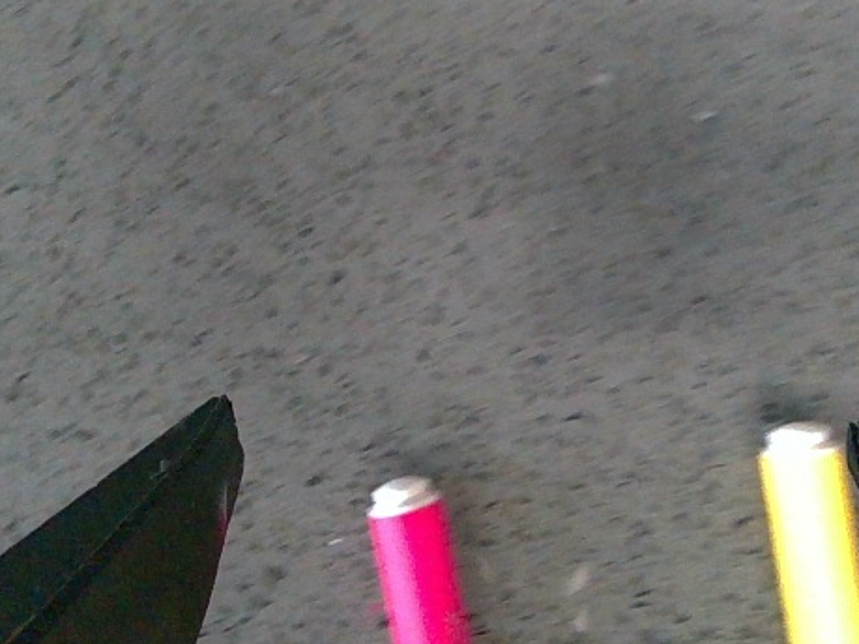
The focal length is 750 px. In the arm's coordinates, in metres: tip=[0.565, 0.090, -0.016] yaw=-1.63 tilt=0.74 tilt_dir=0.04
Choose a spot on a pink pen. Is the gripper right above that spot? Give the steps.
Pink pen: at (407, 517)
Spot straight below the gripper: (532, 420)
Gap right in the picture: about -0.026 m
Gap up in the picture: about -0.020 m
Picture right, in the arm's axes = (cos(yaw), sin(yaw)) = (cos(-1.63), sin(-1.63)) = (-0.059, -0.998)
Picture up, in the arm's axes = (-sin(yaw), cos(yaw)) = (0.998, -0.059)
Move = gap right * picture right + gap up * picture up = -0.026 * (-0.059, -0.998) + (-0.020) * (0.998, -0.059) = (-0.018, 0.027) m
Goal = tip + move = (0.565, 0.090) + (-0.018, 0.027) = (0.547, 0.117) m
Length of the move = sqrt((-0.018)^2 + 0.027^2) = 0.032 m
Lined up (within 0.02 m)? 0.032 >= 0.02, so no
